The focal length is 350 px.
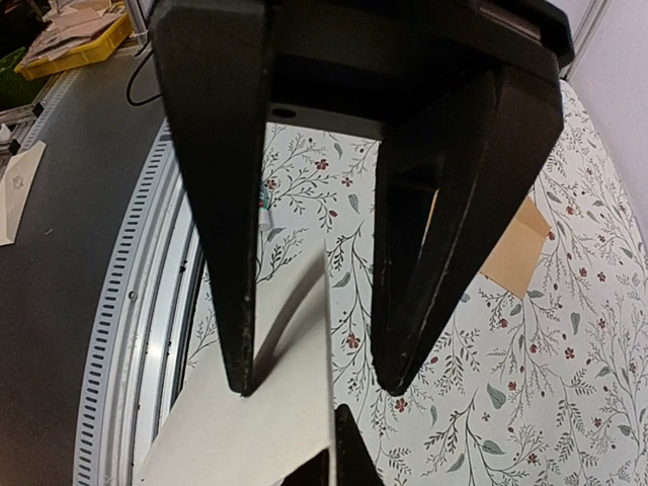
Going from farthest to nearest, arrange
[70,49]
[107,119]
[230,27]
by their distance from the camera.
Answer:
[70,49], [107,119], [230,27]

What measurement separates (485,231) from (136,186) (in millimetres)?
511

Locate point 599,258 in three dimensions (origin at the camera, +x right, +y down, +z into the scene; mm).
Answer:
(422, 27, 415)

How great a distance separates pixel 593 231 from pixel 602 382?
23.7 centimetres

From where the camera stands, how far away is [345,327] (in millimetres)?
375

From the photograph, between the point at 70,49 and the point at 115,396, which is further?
the point at 70,49

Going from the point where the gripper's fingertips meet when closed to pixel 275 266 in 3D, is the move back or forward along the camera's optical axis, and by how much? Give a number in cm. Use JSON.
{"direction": "forward", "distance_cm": 31.4}

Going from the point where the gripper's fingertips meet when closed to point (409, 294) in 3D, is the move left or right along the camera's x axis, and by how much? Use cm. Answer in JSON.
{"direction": "right", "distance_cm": 1.8}

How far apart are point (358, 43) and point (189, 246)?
404 mm

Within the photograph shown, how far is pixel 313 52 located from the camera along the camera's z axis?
0.209 feet

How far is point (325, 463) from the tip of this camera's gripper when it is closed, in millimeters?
31

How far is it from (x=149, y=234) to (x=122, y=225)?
0.174 ft

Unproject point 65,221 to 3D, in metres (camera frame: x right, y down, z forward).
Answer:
(-0.405, -0.031, 0.432)

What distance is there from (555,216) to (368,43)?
520mm

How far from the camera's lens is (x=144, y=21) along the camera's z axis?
61.6 cm

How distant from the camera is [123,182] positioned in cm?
46.4

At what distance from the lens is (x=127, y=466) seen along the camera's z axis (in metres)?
0.29

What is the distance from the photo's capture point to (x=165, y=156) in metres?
0.49

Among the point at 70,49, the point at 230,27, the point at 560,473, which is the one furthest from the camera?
the point at 70,49

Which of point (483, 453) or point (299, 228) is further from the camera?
point (299, 228)

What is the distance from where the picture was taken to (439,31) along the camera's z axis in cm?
5.0

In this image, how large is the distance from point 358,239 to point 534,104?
371mm

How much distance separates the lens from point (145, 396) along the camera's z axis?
1.080ft

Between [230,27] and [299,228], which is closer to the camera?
[230,27]

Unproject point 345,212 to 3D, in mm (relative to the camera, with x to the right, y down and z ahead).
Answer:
(26, -37, 443)

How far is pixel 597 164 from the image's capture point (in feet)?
1.66

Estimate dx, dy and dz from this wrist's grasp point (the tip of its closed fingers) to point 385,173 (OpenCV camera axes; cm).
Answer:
(1.8, -7.4, 1.4)
